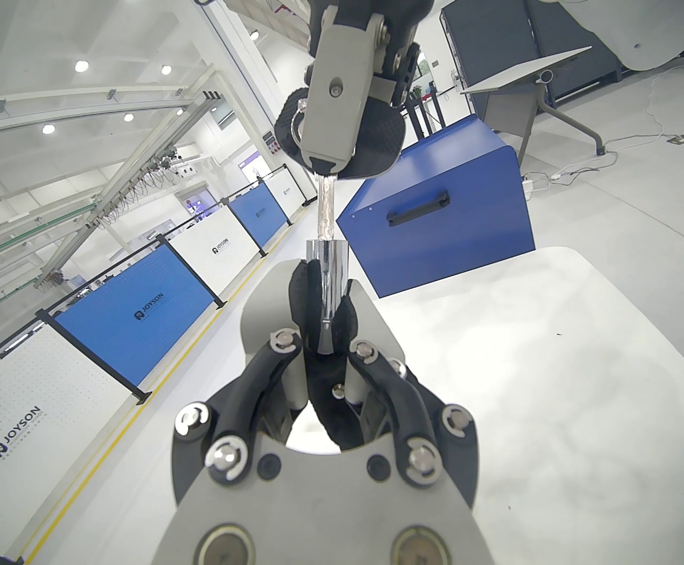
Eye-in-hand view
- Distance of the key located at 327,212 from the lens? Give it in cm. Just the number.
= 11.6
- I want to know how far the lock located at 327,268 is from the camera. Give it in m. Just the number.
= 0.108
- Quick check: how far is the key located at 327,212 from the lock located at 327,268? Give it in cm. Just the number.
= 2.7
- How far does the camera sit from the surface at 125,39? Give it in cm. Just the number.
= 337.8
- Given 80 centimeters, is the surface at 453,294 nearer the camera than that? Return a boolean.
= true
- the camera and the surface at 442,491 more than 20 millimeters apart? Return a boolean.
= true
